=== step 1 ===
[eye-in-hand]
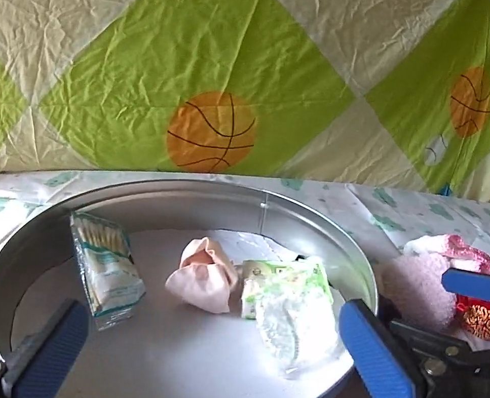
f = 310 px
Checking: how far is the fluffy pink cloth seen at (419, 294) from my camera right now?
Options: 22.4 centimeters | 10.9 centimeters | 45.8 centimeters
22.4 centimeters
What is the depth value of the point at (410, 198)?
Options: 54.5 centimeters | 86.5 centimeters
54.5 centimeters
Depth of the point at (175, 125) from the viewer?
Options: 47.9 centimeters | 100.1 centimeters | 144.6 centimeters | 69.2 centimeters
47.9 centimeters
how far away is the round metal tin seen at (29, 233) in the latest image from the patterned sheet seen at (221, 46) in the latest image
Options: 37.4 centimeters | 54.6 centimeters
37.4 centimeters
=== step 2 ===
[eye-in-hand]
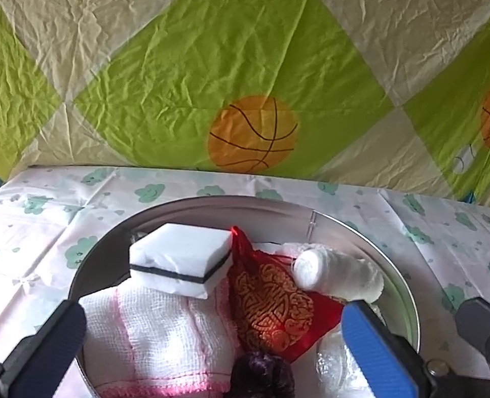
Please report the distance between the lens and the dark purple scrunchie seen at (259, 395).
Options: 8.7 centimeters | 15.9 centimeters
15.9 centimeters
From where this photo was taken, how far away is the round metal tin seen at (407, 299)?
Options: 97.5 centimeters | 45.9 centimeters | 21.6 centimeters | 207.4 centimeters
21.6 centimeters
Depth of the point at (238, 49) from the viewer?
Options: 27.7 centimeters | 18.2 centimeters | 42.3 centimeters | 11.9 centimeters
42.3 centimeters
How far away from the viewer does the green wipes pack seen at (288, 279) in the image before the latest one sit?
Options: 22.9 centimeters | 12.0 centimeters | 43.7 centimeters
22.9 centimeters
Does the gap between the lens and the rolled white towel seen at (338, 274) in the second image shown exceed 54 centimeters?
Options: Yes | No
No
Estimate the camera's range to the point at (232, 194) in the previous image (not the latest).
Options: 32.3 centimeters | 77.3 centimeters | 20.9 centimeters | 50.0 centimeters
32.3 centimeters
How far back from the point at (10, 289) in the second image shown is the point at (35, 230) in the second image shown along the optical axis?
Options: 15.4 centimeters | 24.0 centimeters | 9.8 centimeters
9.8 centimeters
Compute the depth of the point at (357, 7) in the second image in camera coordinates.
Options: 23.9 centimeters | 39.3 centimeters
39.3 centimeters
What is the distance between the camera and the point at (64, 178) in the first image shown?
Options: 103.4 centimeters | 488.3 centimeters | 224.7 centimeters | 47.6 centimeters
47.6 centimeters
